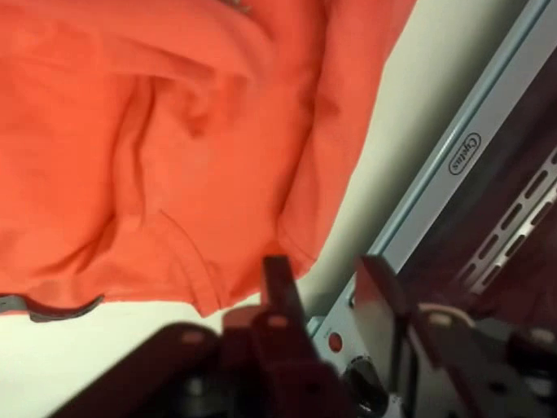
### Pixel (72, 89) from the small black strip at (46, 309), distance?
140 mm

### Pixel (369, 70) from pixel (436, 109), distance?
110 mm

### Pixel (342, 143) from pixel (291, 347), distance?
214 mm

